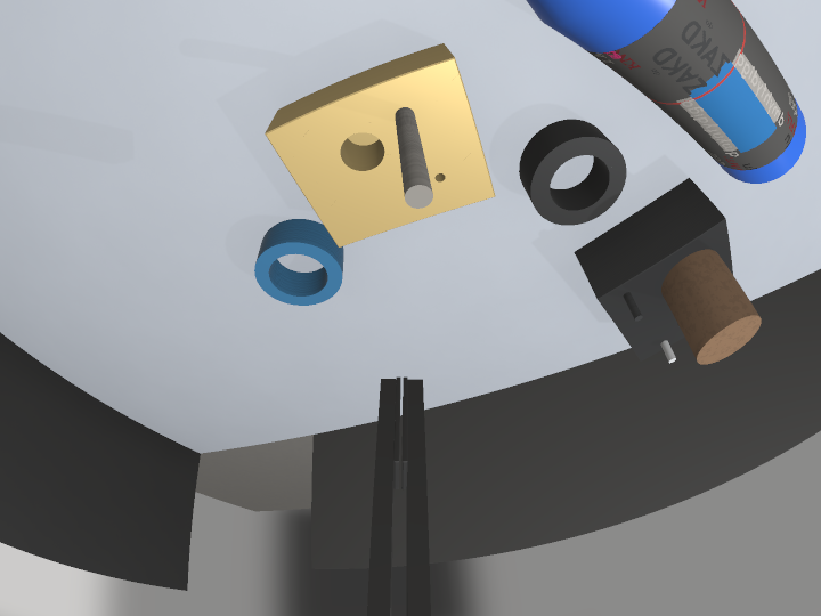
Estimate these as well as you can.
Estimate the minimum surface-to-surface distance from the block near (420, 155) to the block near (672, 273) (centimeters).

8.9

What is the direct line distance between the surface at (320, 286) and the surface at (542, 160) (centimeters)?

13.2

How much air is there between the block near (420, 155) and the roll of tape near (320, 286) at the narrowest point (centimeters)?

1.1

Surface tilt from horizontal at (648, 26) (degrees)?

23

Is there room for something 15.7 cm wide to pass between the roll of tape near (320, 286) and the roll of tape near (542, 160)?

No

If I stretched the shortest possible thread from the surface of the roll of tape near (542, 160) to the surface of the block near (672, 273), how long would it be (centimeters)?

3.5

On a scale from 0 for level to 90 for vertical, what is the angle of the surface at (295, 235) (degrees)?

90

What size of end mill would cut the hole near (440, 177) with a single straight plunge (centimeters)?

0.4

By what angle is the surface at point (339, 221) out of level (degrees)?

0

